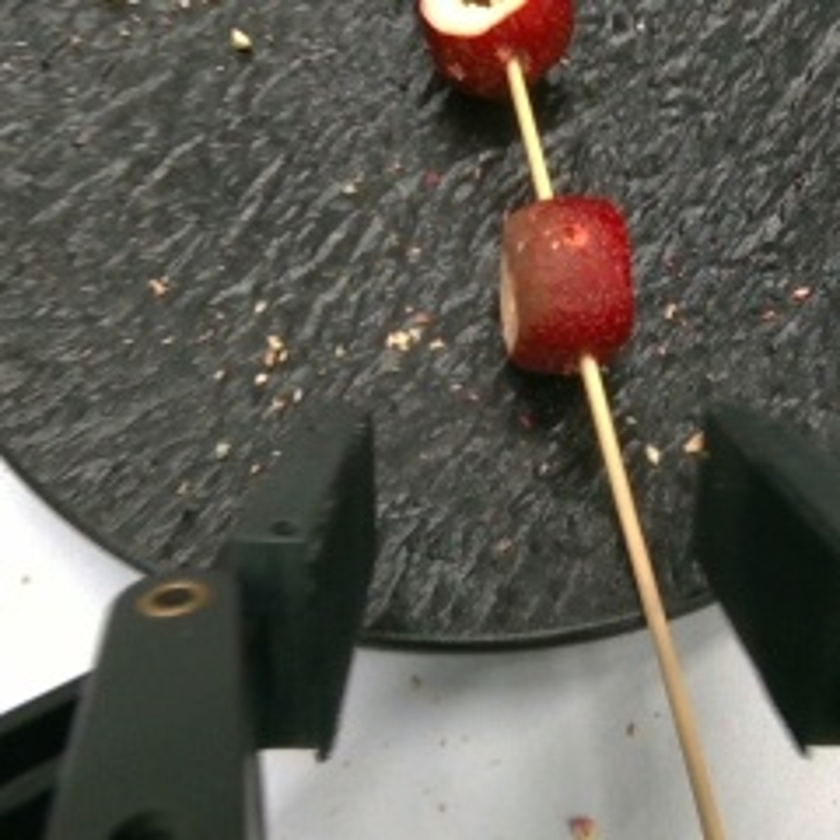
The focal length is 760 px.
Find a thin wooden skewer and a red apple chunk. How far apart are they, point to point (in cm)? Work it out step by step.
Thin wooden skewer: pixel (656, 621), depth ≈ 10.9 cm
Red apple chunk: pixel (565, 253), depth ≈ 11.8 cm
Offset in the image plane ≈ 5.6 cm
Depth offset = 11.8 - 10.9 = 0.9 cm
Total distance = √(offset in the image plane² + depth offset²) = √(5.6² + 0.9²) = 5.7 cm
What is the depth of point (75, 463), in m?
0.121
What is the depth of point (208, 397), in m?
0.132
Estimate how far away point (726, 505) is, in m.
0.090
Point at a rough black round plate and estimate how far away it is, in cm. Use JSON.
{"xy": [204, 211], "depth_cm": 14.7}
